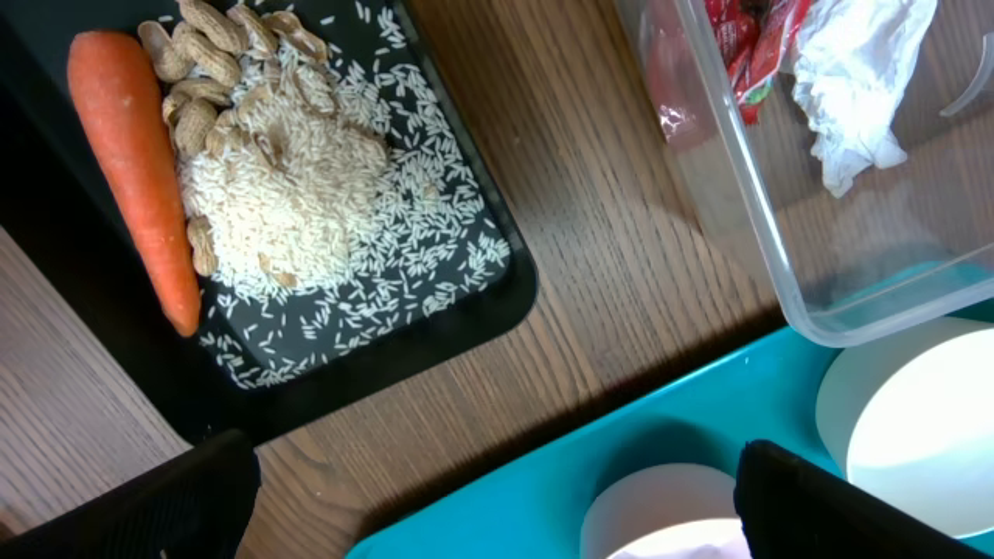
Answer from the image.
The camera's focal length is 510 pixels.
Sideways adjustment for the black tray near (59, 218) (centimetres)? Return JSON. Use signs: + is left. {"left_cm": 19.7}
Sideways adjustment for the carrot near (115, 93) (centimetres)? Return JSON. Count left as positive. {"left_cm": 15.2}
If I'm looking through this camera, how far away is the black tray (centimetres)? Return JSON. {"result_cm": 22.4}
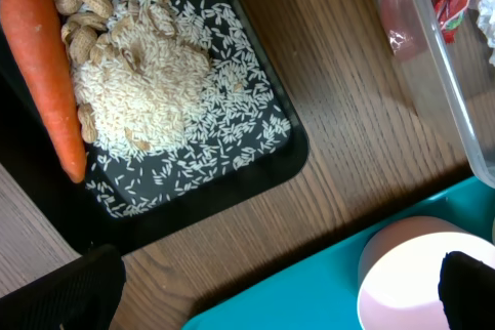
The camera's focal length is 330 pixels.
Sideways adjustment for the carrot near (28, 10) (centimetres)? Return JSON. Use signs: + is left. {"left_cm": 15.2}
If I'm looking through this camera, how far away is the carrot (centimetres)? Return JSON. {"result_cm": 19.7}
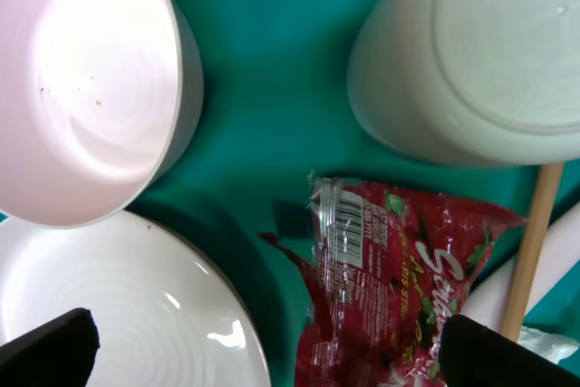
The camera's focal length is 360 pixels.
Sideways adjustment for the plate near (116, 268) (centimetres)? Return JSON. Count left as positive. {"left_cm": 8.2}
If I'm looking through this camera, how far away is the thin wooden stick (centimetres)? Return JSON. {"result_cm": 13.3}
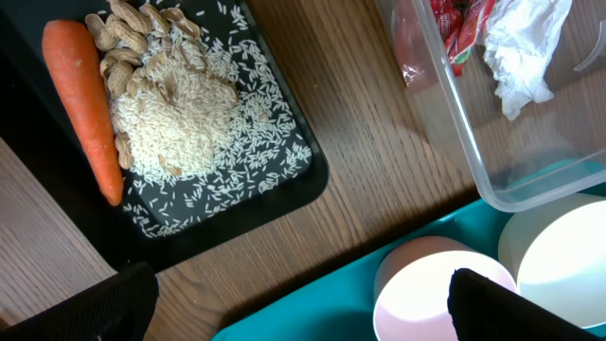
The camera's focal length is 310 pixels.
Sideways adjustment for the black tray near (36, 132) (centimetres)? Return JSON. Positive means left. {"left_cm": 19.7}
If I'm looking through this camera, how far away is the carrot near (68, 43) (centimetres)? Return JSON. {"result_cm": 19.6}
